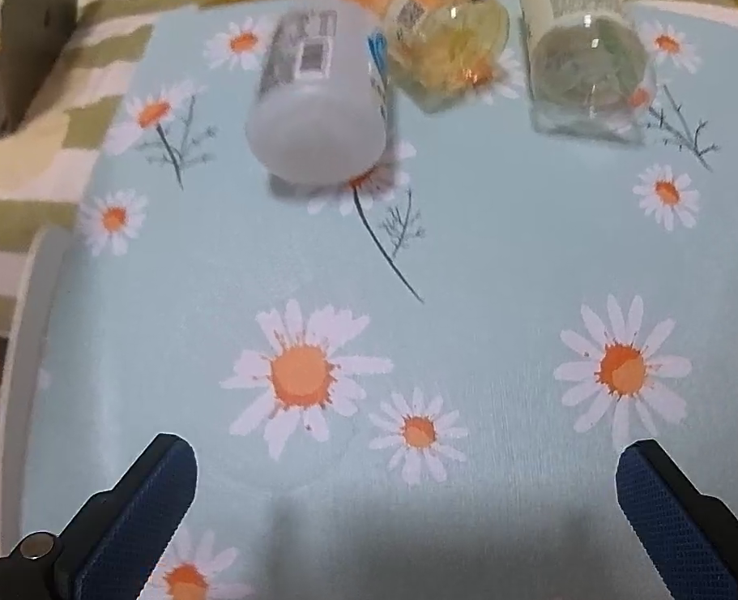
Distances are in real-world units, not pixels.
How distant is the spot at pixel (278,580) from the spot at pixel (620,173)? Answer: 246 mm
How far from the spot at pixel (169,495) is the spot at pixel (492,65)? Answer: 254 mm
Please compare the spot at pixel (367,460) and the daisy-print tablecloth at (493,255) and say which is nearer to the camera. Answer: the spot at pixel (367,460)
